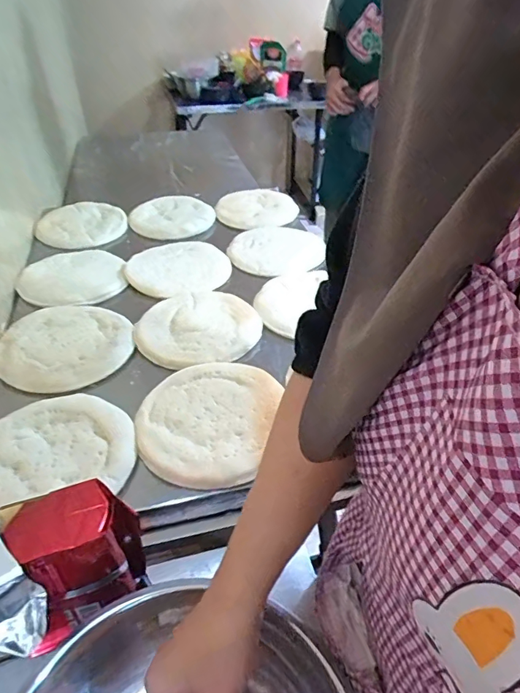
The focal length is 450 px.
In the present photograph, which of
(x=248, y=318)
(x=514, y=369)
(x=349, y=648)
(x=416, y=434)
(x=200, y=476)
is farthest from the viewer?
(x=248, y=318)

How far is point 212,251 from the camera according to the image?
0.96 meters

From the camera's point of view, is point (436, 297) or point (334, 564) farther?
point (334, 564)

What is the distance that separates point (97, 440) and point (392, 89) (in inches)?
19.55

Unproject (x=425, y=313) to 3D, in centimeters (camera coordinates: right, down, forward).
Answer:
(6.4, -1.3, 17.4)

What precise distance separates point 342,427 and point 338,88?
1626mm

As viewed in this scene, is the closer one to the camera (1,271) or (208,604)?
(208,604)

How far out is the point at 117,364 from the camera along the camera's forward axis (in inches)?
26.92

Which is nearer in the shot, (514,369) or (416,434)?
(514,369)

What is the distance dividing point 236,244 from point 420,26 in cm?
80.5

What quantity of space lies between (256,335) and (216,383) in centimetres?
14.6

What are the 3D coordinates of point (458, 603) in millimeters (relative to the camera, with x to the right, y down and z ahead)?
(68, 87, 153)

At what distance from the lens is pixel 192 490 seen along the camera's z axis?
51.3 centimetres

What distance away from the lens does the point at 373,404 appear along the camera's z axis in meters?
0.20

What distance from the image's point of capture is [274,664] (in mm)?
388

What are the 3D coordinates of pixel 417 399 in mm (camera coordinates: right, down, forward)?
(63, 21, 181)

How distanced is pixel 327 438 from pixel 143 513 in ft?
1.14

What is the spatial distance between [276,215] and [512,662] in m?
1.04

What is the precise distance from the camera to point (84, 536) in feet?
1.20

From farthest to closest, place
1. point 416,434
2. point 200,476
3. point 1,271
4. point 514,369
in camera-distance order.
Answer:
point 1,271
point 200,476
point 416,434
point 514,369

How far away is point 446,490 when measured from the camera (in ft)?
0.51

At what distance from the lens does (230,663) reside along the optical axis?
29.4 centimetres

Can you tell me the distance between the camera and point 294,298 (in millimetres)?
803
